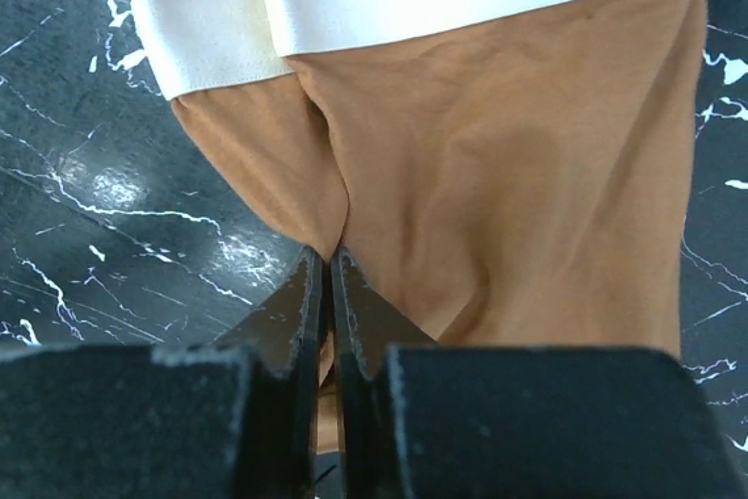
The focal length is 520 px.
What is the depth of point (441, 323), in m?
0.162
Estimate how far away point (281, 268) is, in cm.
20.7
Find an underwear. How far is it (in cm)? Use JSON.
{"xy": [446, 92], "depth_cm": 15.9}
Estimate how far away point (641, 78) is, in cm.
14.6
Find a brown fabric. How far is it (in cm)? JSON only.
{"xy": [513, 151], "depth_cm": 15.7}
